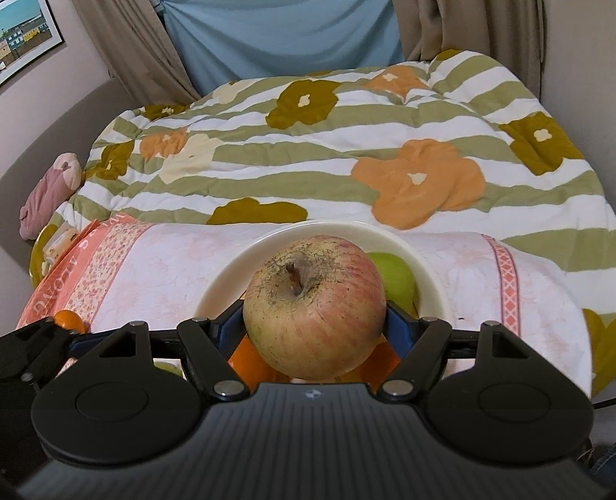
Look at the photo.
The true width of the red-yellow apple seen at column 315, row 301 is 6 cm.
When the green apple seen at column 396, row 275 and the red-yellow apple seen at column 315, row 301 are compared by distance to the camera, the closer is the red-yellow apple.
